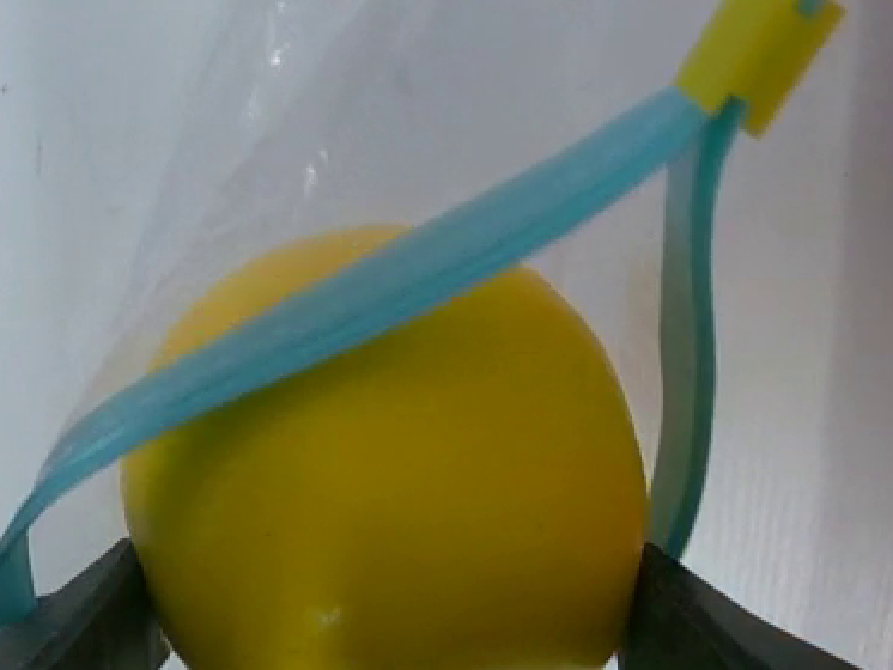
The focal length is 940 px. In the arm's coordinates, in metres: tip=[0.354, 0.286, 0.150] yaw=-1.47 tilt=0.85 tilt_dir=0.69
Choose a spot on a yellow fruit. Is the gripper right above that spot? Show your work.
Yellow fruit: at (386, 549)
Where the gripper would land: (393, 562)
Gap right in the picture ≈ 0.018 m
Gap up in the picture ≈ 0.013 m
Picture right, in the arm's axes = (cos(yaw), sin(yaw)) = (cos(-1.47), sin(-1.47)) = (0.101, -0.995)
Picture up, in the arm's axes = (-sin(yaw), cos(yaw)) = (0.995, 0.101)
Move = gap right × picture right + gap up × picture up = 0.018 × (0.101, -0.995) + 0.013 × (0.995, 0.101) = (0.015, -0.017) m
New position = tip + move = (0.354, 0.286) + (0.015, -0.017) = (0.369, 0.269) m
Distance to move = √(0.015² + (-0.017)²) = 0.023 m
Lined up (within 0.02 m)? 0.023 ≥ 0.02, so no
